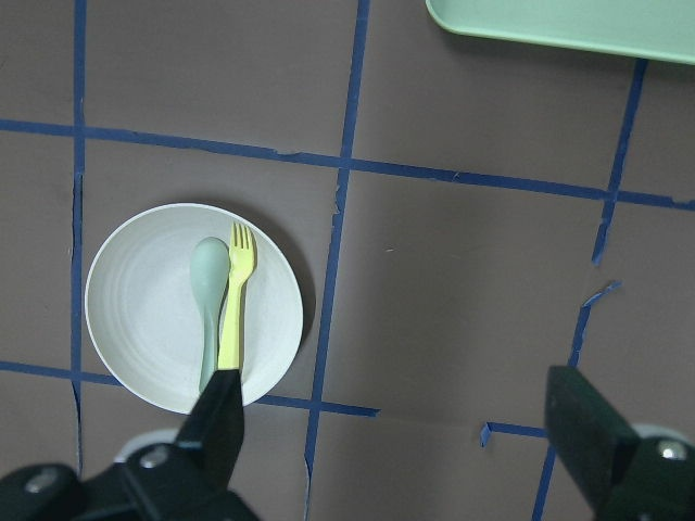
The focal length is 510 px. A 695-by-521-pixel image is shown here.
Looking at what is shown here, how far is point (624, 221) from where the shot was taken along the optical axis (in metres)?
0.455

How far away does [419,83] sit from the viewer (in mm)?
435

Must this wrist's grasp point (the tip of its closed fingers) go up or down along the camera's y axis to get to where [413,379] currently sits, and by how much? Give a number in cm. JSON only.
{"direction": "down", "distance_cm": 7.8}

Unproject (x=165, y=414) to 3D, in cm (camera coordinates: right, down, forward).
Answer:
(-19.2, 15.6, 51.0)

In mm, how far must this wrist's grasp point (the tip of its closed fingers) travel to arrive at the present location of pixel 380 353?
332

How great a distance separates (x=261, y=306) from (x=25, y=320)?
232mm

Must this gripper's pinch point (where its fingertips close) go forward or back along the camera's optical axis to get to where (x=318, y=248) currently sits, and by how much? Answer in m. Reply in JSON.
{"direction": "forward", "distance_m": 0.310}

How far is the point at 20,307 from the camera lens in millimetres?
489

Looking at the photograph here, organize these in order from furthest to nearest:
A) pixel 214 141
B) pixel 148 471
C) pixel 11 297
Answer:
1. pixel 11 297
2. pixel 214 141
3. pixel 148 471

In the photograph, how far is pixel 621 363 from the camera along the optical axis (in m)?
0.482

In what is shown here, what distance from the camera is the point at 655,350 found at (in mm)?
478

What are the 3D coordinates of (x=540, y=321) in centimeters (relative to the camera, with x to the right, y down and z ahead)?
(17.2, 5.9, 47.6)

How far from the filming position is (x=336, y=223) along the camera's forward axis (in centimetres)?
46.3

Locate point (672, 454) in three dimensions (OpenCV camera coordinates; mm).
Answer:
(60, 37, 96)

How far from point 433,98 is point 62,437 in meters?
0.494

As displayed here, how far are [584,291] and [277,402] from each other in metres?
0.311

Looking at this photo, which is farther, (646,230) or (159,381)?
(159,381)

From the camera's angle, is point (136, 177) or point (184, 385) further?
point (184, 385)

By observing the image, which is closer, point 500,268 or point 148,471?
point 148,471

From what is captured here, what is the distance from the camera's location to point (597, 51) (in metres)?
0.420

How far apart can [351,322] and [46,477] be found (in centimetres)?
39.4

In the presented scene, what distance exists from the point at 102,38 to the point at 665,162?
49.9 cm

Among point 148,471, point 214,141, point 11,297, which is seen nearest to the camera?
point 148,471

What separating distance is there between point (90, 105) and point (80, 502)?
0.435m

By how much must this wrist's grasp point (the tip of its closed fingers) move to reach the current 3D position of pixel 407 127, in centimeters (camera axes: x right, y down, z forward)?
(3.3, -15.3, 28.4)

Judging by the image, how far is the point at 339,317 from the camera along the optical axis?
0.482 m

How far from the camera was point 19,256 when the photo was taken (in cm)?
47.8
